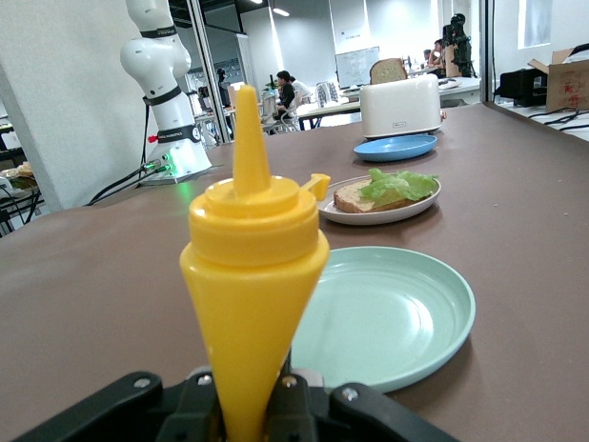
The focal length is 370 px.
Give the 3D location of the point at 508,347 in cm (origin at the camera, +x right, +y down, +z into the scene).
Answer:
(15.5, 9.1, 26.5)

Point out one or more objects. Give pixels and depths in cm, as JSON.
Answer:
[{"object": "yellow bottle", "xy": [251, 277], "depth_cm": 9.2}]

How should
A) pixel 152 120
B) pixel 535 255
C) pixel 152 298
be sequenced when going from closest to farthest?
pixel 535 255
pixel 152 298
pixel 152 120

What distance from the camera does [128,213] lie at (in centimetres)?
84.1

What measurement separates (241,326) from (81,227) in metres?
0.844

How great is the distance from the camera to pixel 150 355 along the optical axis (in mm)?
333

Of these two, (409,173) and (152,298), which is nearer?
(152,298)

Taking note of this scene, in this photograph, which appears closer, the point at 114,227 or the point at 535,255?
the point at 535,255

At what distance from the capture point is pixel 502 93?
1326 millimetres

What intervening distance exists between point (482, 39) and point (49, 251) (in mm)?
1582

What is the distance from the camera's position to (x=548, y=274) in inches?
13.30

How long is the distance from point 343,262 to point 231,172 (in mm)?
744

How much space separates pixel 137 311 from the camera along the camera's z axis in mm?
412

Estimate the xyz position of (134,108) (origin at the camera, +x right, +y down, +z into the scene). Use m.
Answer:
(-0.637, -0.451, 1.462)

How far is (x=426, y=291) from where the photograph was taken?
0.332 meters

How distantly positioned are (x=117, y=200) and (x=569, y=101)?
1.294 metres

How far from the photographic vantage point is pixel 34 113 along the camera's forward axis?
1.021 m

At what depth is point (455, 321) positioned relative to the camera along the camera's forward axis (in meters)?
0.282
